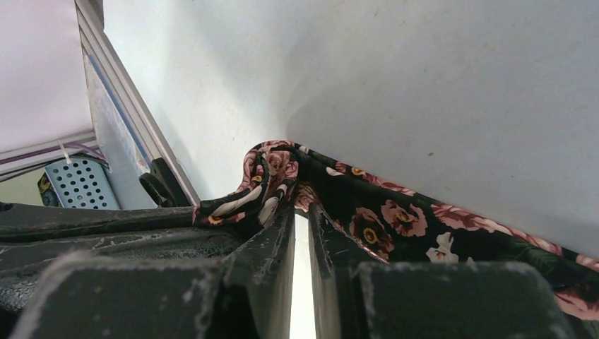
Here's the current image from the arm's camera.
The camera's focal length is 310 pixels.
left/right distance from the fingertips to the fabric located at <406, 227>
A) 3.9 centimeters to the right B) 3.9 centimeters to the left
A
